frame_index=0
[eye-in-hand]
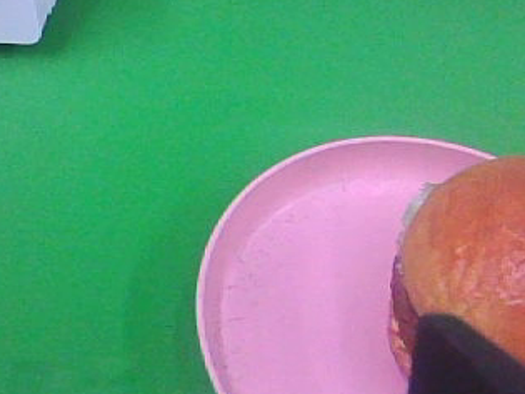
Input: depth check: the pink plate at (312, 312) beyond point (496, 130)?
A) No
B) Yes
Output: A)
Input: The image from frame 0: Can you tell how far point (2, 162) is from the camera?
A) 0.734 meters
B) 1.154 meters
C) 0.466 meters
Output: C)
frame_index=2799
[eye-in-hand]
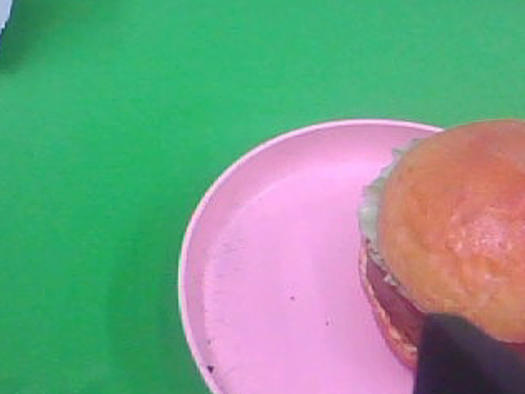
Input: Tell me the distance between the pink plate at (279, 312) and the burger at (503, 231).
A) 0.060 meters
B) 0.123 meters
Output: B)
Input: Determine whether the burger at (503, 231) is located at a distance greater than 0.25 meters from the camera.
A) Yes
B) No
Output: A)
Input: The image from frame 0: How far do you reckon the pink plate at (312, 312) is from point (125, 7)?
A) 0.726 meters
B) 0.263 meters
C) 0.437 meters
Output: B)
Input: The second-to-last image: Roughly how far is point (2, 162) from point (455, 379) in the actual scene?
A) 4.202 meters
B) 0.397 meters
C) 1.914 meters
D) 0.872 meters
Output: B)
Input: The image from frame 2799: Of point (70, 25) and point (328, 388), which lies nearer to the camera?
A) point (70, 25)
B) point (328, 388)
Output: B)
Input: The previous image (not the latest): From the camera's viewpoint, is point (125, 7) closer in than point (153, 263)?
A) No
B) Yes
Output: A)
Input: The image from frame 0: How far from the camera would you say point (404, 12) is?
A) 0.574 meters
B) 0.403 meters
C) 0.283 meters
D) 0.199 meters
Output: A)
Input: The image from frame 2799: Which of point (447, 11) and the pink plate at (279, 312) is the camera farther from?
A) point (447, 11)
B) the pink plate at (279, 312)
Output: A)
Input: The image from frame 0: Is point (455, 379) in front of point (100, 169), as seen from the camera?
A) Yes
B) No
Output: A)
